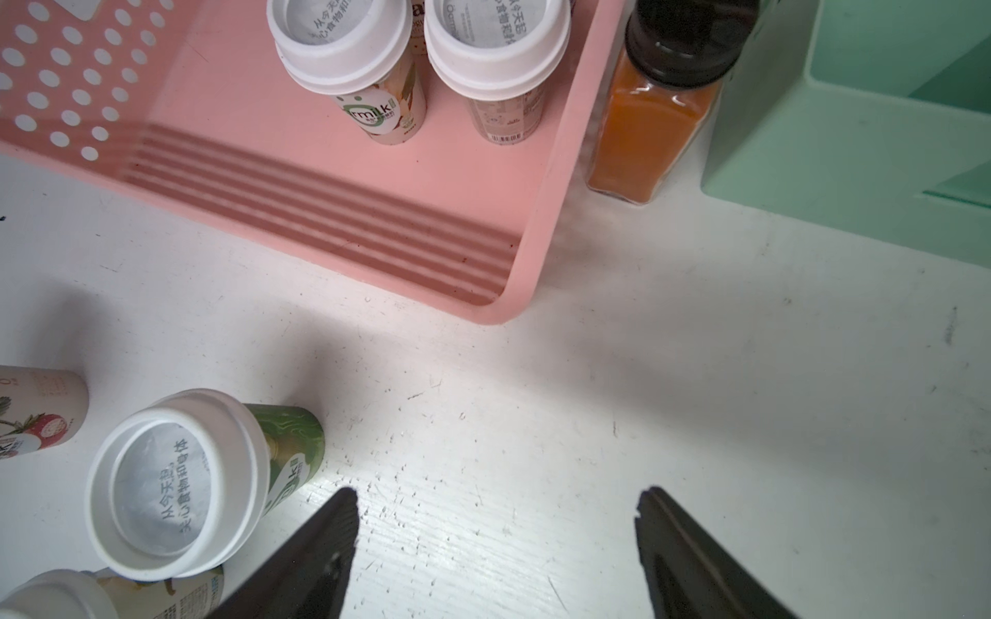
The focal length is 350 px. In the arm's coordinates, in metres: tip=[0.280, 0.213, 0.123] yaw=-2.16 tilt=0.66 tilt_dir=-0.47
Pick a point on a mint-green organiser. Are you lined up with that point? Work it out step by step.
Mint-green organiser: at (851, 136)
Where the gripper would land if it went straight down: (514, 437)
Offset right in the image ≈ 0.146 m
Offset up in the image ≈ 0.127 m
Image right, in the arm's axes = (cos(yaw), sin(yaw)) = (cos(-2.16), sin(-2.16)) = (-0.556, -0.831)
Image up, in the arm's axes = (-sin(yaw), cos(yaw)) = (0.831, -0.556)
Move = offset right * image right + offset up * image up = 0.146 * (-0.556, -0.831) + 0.127 * (0.831, -0.556) = (0.024, -0.192) m
Goal = tip + move = (0.280, 0.213) + (0.024, -0.192) = (0.304, 0.021) m
Length of the move = sqrt(0.024^2 + (-0.192)^2) = 0.193 m
Lined up (within 0.02 m)? 0.193 >= 0.02, so no
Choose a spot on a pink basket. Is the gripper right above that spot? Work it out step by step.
Pink basket: at (153, 99)
Where the gripper would land if it went straight down: (514, 437)
Offset right in the image ≈ -0.268 m
Offset up in the image ≈ 0.218 m
Image right, in the arm's axes = (cos(yaw), sin(yaw)) = (cos(-2.16), sin(-2.16)) = (-0.556, -0.831)
Image up, in the arm's axes = (-sin(yaw), cos(yaw)) = (0.831, -0.556)
Move = offset right * image right + offset up * image up = -0.268 * (-0.556, -0.831) + 0.218 * (0.831, -0.556) = (0.330, 0.101) m
Goal = tip + move = (0.280, 0.213) + (0.330, 0.101) = (0.610, 0.314) m
Length of the move = sqrt(0.330^2 + 0.101^2) = 0.345 m
Lined up (within 0.02 m)? 0.345 >= 0.02, so no
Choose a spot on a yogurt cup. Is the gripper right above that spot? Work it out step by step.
Yogurt cup: at (342, 42)
Where the gripper would land if it went straight down: (514, 437)
Offset right in the image ≈ -0.078 m
Offset up in the image ≈ 0.174 m
Image right, in the arm's axes = (cos(yaw), sin(yaw)) = (cos(-2.16), sin(-2.16)) = (-0.556, -0.831)
Image up, in the arm's axes = (-sin(yaw), cos(yaw)) = (0.831, -0.556)
Move = offset right * image right + offset up * image up = -0.078 * (-0.556, -0.831) + 0.174 * (0.831, -0.556) = (0.188, -0.032) m
Goal = tip + move = (0.280, 0.213) + (0.188, -0.032) = (0.468, 0.181) m
Length of the move = sqrt(0.188^2 + (-0.032)^2) = 0.191 m
Lined up (within 0.02 m)? 0.191 >= 0.02, so no
